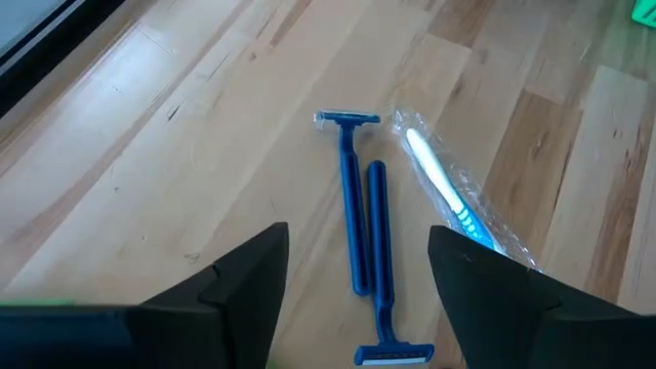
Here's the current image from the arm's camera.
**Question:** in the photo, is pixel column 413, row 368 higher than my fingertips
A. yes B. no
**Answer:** B

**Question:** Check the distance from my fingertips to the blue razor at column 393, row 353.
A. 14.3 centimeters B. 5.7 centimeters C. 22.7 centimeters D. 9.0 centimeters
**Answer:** D

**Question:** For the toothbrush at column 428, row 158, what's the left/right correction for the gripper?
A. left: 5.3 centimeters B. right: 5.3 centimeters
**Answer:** B

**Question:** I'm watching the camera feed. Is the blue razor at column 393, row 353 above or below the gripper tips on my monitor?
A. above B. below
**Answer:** B

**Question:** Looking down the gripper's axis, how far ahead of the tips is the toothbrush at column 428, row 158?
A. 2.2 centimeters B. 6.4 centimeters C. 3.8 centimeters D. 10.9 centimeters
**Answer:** D

